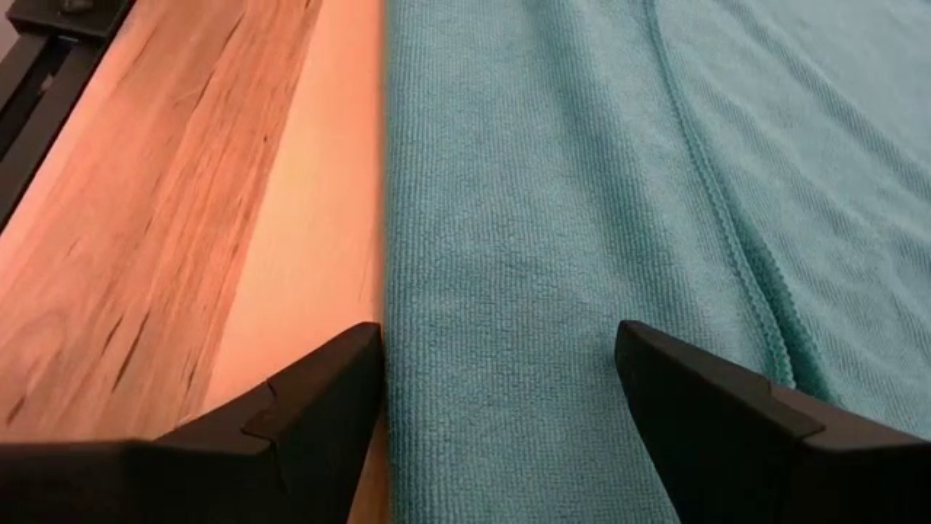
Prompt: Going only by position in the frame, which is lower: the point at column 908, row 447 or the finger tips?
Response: The point at column 908, row 447

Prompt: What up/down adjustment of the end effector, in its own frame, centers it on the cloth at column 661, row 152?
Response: Up 0.037m

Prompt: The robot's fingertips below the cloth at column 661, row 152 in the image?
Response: Yes

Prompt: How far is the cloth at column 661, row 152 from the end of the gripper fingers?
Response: Around 0.085m

